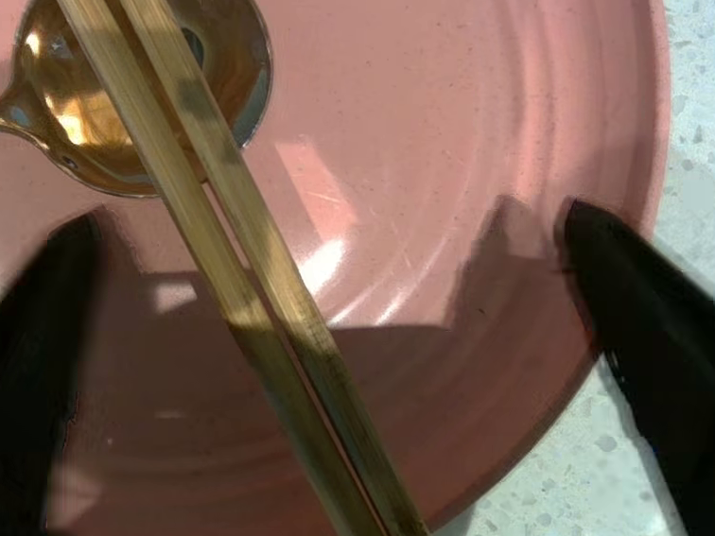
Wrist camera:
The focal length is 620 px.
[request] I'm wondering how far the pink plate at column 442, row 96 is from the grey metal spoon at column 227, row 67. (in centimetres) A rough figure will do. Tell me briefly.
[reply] Somewhere around 5 cm.
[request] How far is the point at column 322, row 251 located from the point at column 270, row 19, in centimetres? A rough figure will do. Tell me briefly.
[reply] Close to 5 cm.
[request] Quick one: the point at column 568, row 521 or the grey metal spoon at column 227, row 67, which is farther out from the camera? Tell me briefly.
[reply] That would be the point at column 568, row 521.
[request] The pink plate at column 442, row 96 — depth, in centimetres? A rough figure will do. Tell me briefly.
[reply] It's 14 cm away.
